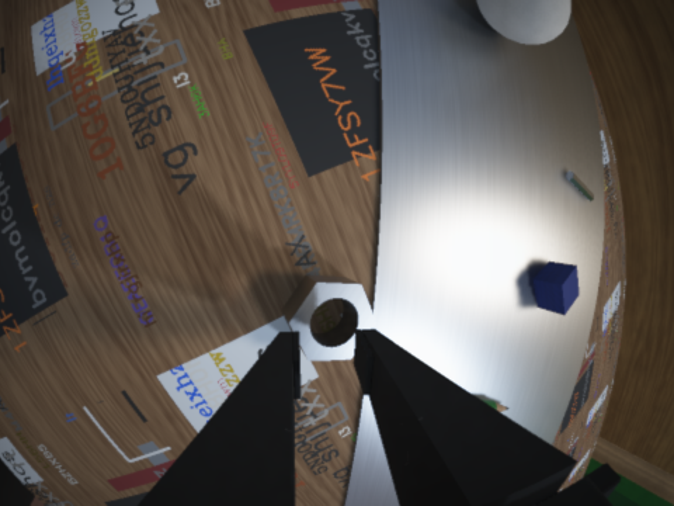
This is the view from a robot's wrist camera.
Kindly provide the distance between point (299, 86) and the block @ (556, 287). In mm, please. Answer in JSON.
Answer: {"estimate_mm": 195}
Figure out whether the block @ (556, 287) or the nut @ (343, 331) is nearer the camera. Answer in JSON.
Answer: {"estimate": "nut"}
dist the nut @ (343, 331) to point (452, 79)? In mm, please. Answer in JSON.
Answer: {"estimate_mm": 147}
Please report the distance between the lens and point (299, 86). In mm, please. Answer in JSON.
Answer: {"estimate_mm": 121}
